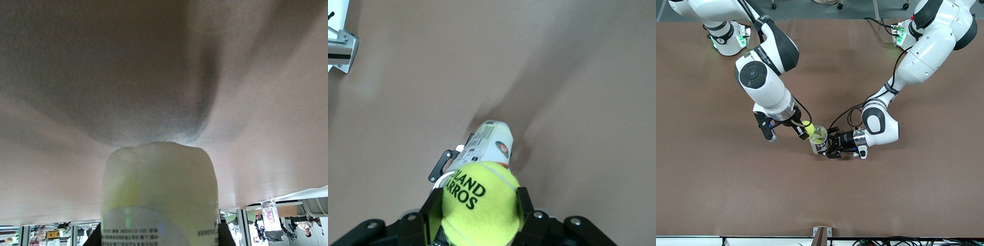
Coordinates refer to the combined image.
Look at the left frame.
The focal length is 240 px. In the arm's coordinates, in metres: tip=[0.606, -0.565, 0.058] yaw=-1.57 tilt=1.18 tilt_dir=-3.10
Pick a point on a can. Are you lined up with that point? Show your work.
Can: at (160, 216)
Going straight down, the gripper lands at: (156, 149)
Offset right in the image ≈ 0.003 m
Offset up in the image ≈ 0.054 m (measured parallel to the ground, though from here the point appears below the landing spot)
Image right, in the arm's axes = (cos(yaw), sin(yaw)) = (cos(-1.57), sin(-1.57)) = (0.001, -1.000)
Image up, in the arm's axes = (-sin(yaw), cos(yaw)) = (1.000, 0.001)
Move = offset right × image right + offset up × image up = 0.003 × (0.001, -1.000) + 0.054 × (1.000, 0.001) = (0.054, -0.003) m
Goal = tip + move = (0.606, -0.565) + (0.054, -0.003) = (0.660, -0.568) m
Length of the move = √(0.054² + (-0.003)²) = 0.054 m
Lined up (within 0.02 m)? 0.054 ≥ 0.02, so no
